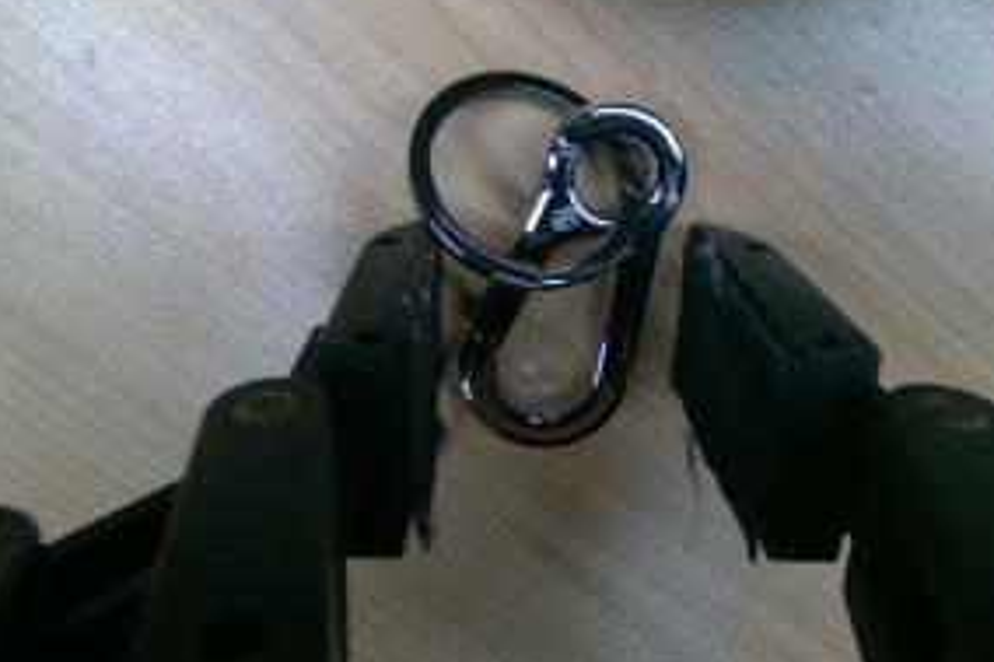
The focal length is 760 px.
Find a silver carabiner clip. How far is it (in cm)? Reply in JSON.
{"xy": [621, 127], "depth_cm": 8.8}
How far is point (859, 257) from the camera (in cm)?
10.8
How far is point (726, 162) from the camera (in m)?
0.10
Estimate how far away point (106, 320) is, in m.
0.11
